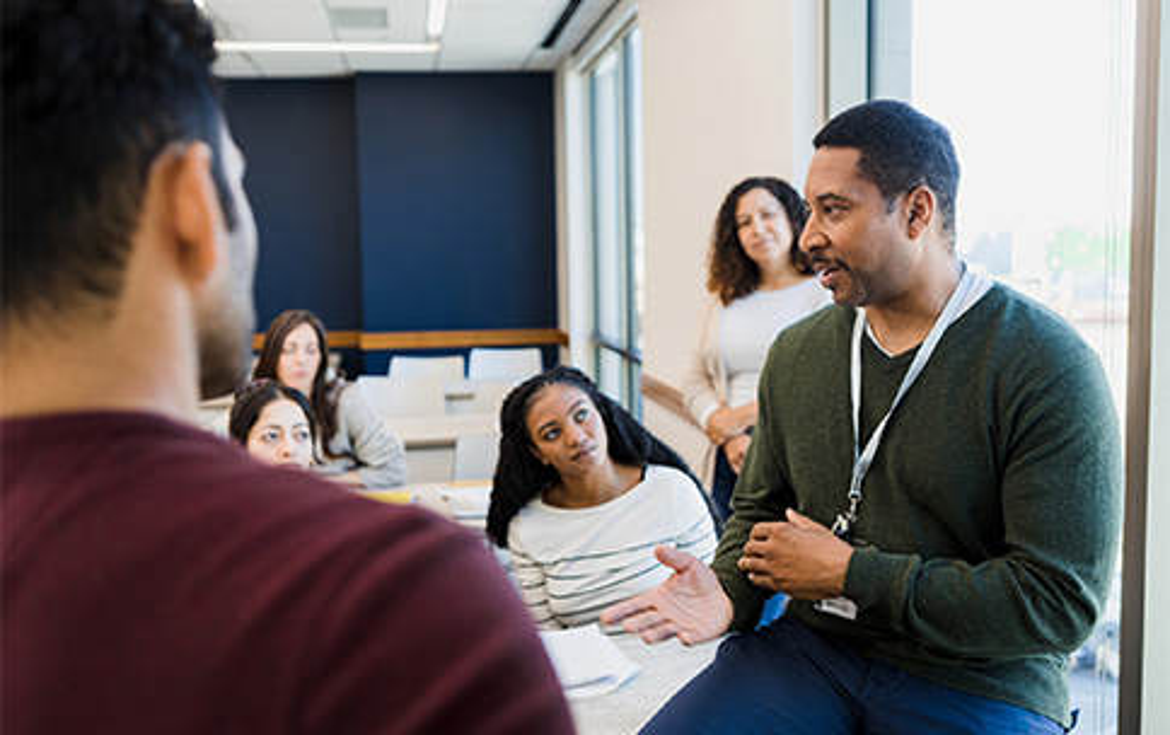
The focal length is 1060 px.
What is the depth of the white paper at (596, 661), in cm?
208.4
